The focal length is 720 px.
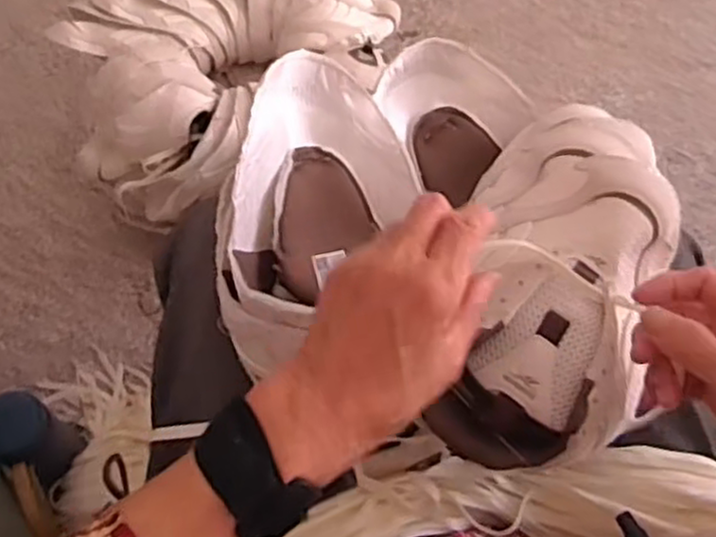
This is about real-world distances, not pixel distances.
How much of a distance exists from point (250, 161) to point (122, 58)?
561mm

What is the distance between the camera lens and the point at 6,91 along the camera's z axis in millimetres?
1189

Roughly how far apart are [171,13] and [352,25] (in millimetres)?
252

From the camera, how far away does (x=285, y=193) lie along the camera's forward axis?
50.9 centimetres

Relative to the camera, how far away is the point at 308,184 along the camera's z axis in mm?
518

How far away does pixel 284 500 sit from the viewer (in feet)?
1.086

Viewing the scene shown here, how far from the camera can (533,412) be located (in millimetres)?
448

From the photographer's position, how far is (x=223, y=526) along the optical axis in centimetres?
32.8

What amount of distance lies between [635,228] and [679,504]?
183mm

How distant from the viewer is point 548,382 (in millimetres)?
446

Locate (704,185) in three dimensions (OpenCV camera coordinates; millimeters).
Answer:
(550, -137, 1124)

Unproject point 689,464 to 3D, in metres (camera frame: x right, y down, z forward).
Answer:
(0.226, 0.129, 0.513)

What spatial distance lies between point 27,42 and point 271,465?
117.0 centimetres

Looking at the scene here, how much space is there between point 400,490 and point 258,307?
0.162m

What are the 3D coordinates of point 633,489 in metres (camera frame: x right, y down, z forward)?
(0.183, 0.142, 0.503)

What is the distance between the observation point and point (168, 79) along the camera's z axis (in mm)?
895

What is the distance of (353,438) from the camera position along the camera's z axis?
343 mm
